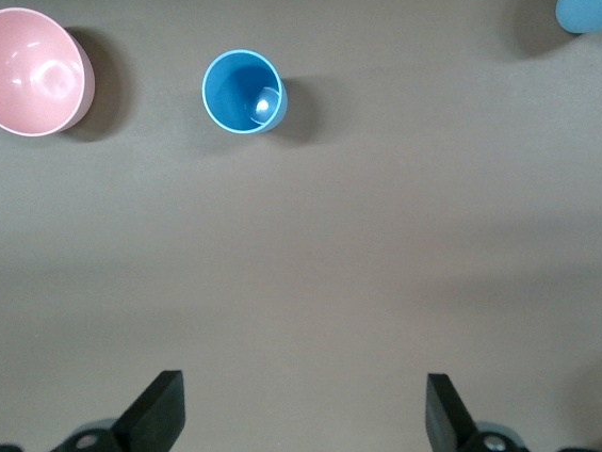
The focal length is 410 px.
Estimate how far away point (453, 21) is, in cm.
47.5
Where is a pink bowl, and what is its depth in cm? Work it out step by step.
Location: (35, 73)
Endpoints: (43, 15), (43, 135)
Size in pixels = 135 - 15 = 120 px
Actual size ≈ 13.2 cm
Distance = focal length * actual size / size in pixels = 410 * 13.2 / 120 = 45.1 cm
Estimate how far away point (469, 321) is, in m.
0.546
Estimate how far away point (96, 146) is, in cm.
52.1
